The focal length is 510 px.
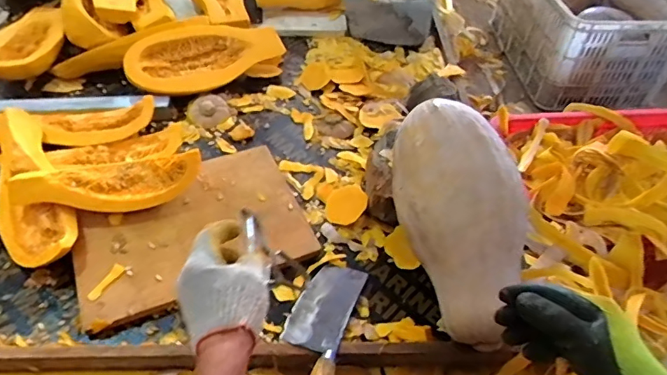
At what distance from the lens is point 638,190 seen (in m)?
1.030

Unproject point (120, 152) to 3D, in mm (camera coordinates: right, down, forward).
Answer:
(-406, -67, 967)

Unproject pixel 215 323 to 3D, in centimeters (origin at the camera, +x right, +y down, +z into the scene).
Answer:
(-10.4, 12.0, 44.7)

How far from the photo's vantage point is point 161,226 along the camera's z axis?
0.853 meters

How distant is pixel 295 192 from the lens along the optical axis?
955mm

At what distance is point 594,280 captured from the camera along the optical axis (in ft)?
2.716

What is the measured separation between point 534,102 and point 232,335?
169.1cm

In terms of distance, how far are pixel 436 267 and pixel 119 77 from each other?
833mm

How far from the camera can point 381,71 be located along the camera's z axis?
48.59 inches

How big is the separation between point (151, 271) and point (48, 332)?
163mm

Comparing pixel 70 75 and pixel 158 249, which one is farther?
pixel 70 75

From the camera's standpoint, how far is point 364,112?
3.630 feet

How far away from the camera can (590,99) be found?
6.018 ft

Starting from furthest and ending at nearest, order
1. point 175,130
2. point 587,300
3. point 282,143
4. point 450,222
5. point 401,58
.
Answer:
point 401,58 → point 282,143 → point 175,130 → point 450,222 → point 587,300

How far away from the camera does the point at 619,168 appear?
1.079 meters

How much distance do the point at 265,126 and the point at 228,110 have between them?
0.085m

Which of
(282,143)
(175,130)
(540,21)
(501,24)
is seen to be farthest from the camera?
(501,24)

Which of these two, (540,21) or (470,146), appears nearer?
(470,146)

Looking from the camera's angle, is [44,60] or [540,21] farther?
[540,21]

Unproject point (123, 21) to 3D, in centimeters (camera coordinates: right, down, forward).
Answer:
(-47.8, -38.0, 115.7)

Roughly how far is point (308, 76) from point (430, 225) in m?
0.615

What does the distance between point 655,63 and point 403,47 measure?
1.047 meters

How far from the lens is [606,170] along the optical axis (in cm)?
107.9
